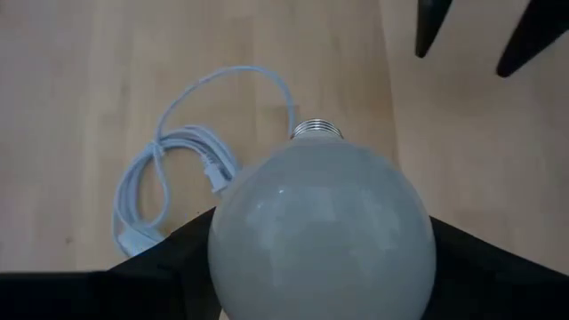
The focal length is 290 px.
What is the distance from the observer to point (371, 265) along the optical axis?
61 millimetres

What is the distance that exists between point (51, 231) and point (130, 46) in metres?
0.205

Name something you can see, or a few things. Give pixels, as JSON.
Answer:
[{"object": "coiled white cable", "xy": [169, 169]}]

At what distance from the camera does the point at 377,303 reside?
0.202 feet

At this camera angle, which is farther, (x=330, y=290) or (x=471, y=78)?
(x=471, y=78)

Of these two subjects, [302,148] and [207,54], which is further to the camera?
[207,54]

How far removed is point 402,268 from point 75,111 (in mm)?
352

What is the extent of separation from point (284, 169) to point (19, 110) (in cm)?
37.7

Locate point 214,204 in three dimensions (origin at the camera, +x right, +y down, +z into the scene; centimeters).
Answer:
(-6.8, 3.9, 27.1)

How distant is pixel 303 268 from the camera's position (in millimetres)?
62

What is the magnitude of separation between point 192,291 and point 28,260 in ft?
1.044

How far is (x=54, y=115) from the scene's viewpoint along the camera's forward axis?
11.88 inches

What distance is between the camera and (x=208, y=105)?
0.947ft

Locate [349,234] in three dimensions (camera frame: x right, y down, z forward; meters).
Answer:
(0.014, 0.015, 0.062)

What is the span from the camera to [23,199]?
0.944 feet

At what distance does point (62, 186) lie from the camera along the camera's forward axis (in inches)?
11.30

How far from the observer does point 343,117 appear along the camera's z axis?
0.275 m
